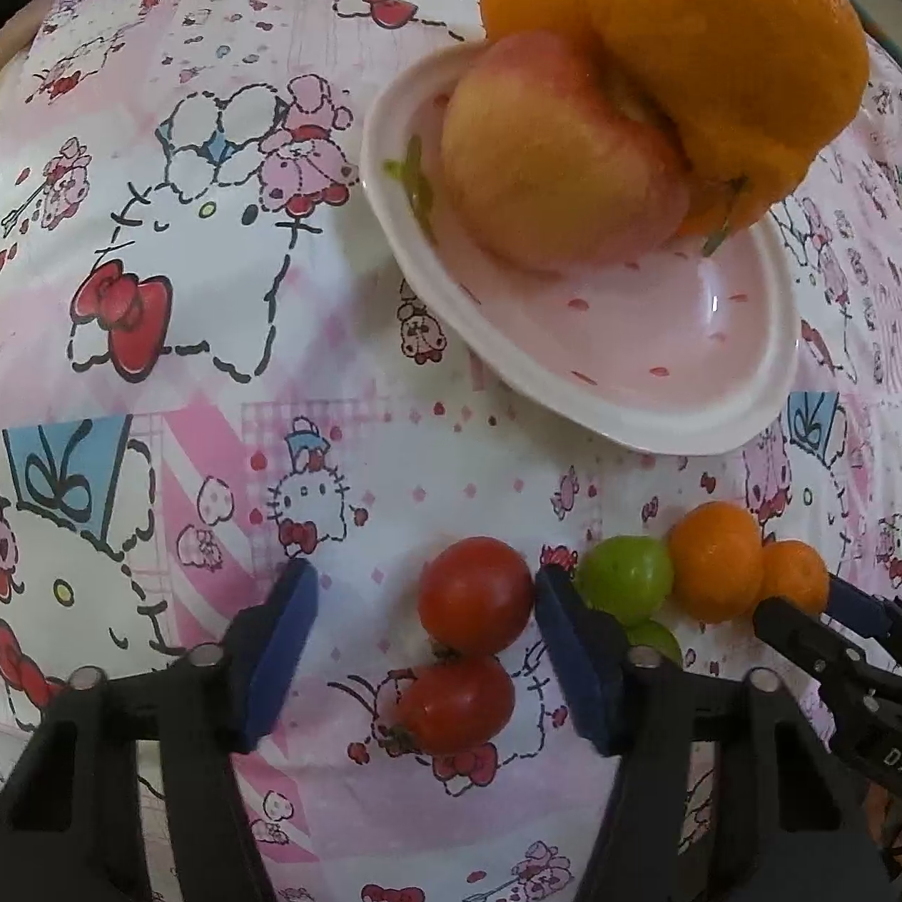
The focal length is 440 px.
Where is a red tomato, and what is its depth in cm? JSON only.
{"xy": [474, 604], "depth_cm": 10.8}
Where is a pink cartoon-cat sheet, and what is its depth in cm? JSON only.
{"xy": [185, 375], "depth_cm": 11.1}
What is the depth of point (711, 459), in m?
0.154
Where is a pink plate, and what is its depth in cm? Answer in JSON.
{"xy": [672, 352], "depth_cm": 15.1}
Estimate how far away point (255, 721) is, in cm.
6.5
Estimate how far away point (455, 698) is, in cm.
10.5
